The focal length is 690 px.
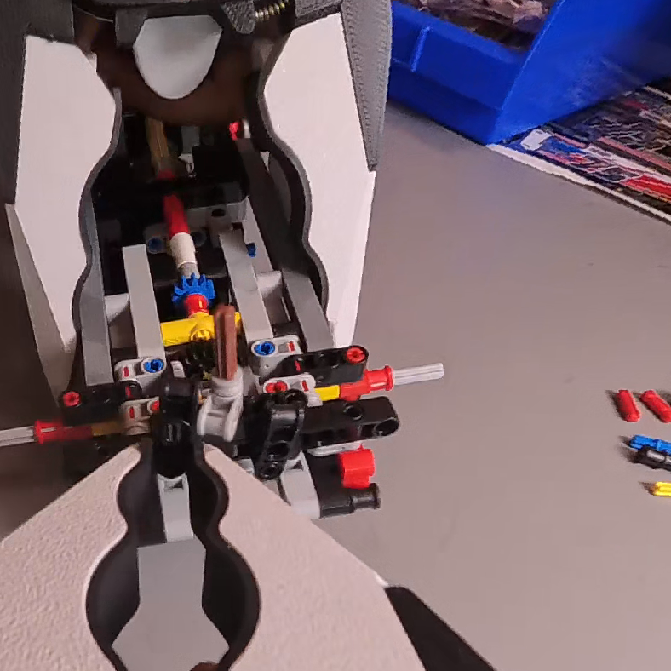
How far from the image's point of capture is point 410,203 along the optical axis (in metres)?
0.41

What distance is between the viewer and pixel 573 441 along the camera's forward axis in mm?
282

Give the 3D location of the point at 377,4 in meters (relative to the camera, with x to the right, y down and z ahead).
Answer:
(0.007, -0.081, 0.215)

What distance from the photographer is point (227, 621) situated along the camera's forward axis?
0.10 metres

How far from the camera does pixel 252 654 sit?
0.250 feet

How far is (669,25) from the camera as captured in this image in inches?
22.67

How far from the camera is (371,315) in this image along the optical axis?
319 millimetres

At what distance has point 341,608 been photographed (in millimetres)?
87

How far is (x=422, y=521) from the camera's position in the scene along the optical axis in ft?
0.76

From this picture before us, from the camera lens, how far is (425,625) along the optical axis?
0.09m

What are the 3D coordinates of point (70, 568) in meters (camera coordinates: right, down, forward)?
(-0.036, 0.032, 0.086)
